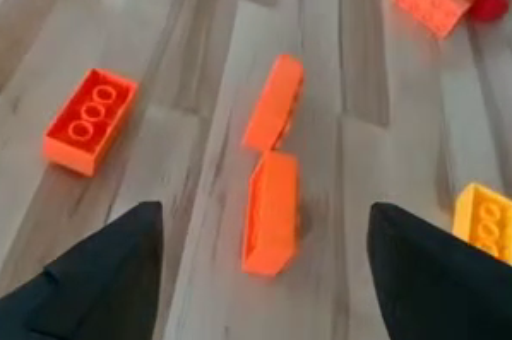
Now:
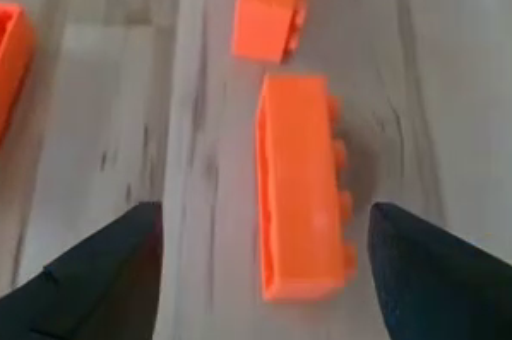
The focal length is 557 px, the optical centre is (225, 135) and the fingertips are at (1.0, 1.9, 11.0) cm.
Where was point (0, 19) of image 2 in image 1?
[124, 89]
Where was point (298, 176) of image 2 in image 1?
[277, 202]
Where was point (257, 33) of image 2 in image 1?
[260, 133]
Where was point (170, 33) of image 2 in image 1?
[208, 123]
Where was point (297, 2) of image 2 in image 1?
[286, 120]
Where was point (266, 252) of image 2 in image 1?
[248, 245]
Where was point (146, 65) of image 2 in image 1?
[192, 136]
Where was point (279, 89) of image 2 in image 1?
[273, 159]
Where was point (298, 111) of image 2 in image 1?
[281, 173]
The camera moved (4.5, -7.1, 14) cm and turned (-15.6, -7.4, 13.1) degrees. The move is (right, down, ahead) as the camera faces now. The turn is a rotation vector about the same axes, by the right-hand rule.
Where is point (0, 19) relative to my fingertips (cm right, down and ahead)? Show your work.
Match in image 1: (124, 89)
Lens distortion: small
With the camera's turn undone = (124, 89) rotated by (15.6, 7.4, -13.1) degrees = (167, -50)
Shift in x = 167 - 0 = 167 px
Pixels from centre = 167 - 225 = -58 px
Depth = (focal length * move right - pixels from centre * move ahead) / shift = (557 * 4.5 - (-58) * 14) / 167 = (2506.5 - (-812)) / 167 = 3318.5 / 167 = 19.9 cm
Right of the camera = (x - centre x) * depth / focal length = (0 - 225) * 19.9 / 557 = -8.0 cm
Down from the camera = (y - centre y) * depth / focal length = (19 - 135) * 19.9 / 557 = -4.1 cm
From the fingertips = (right, down, depth) - fingertips = (-8.0, -4.1, 19.9) - (1.0, 1.9, 11.0) = (-9.0, -6.0, 8.9) cm
Would the fingertips close on that exact spot? no
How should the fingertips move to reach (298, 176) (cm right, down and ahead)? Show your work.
Match in image 1: (277, 202)
Lens distortion: small
With the camera's turn undone = (277, 202) rotated by (15.6, 7.4, -13.1) degrees = (348, 28)
Shift in y = 28 - 176 = -148 px
Pixels from centre = 28 - 135 = -107 px
Depth = (focal length * move down - pixels from centre * move ahead) / shift = (557 * (-7.1) - (-107) * 14) / (-148) = (-3954.7 - (-1498)) / (-148) = -2456.7 / (-148) = 16.6 cm
Right of the camera = (x - centre x) * depth / focal length = (298 - 225) * 16.6 / 557 = 2.2 cm
Down from the camera = (y - centre y) * depth / focal length = (176 - 135) * 16.6 / 557 = 1.2 cm
From the fingertips = (right, down, depth) - fingertips = (2.2, 1.2, 16.6) - (1.0, 1.9, 11.0) = (1.2, -0.7, 5.6) cm
Would the fingertips close on that exact spot? no
